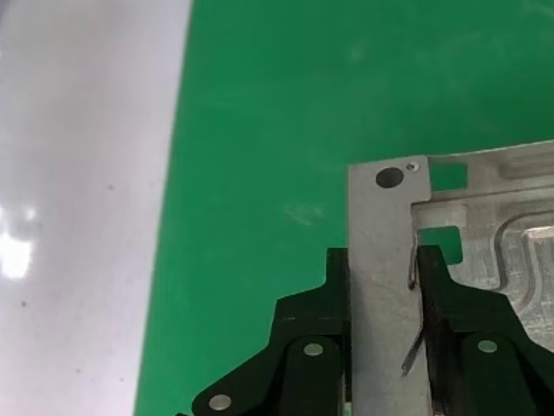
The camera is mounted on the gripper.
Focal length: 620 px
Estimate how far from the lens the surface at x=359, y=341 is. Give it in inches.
6 inches.
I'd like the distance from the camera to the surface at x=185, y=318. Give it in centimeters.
26 centimeters.
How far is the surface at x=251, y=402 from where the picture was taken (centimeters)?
11 centimeters.
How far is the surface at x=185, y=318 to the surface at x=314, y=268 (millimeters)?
59 millimeters.
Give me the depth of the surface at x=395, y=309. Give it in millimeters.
147 millimeters.
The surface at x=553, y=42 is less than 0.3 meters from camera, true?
Yes.
